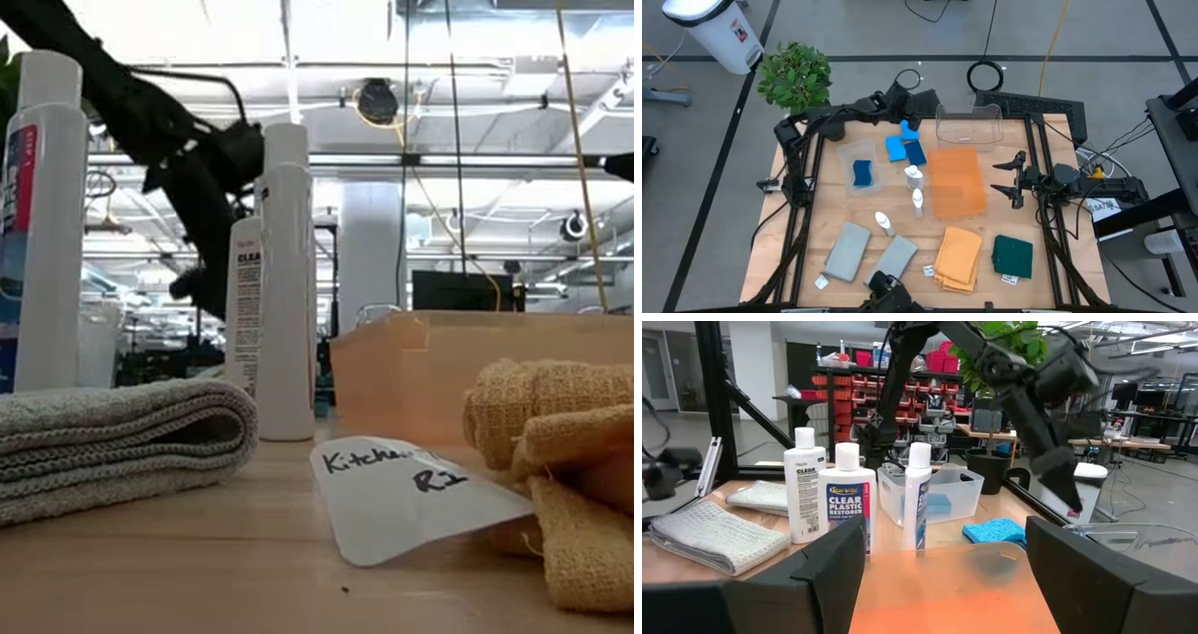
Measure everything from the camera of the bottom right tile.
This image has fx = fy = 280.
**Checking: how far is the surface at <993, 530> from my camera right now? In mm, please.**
491mm

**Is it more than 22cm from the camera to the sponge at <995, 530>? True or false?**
true

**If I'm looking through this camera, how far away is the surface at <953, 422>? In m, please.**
2.411m

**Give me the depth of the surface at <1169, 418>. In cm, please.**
460.3cm

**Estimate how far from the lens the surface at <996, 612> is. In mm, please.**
331mm

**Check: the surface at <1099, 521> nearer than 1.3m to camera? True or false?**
false

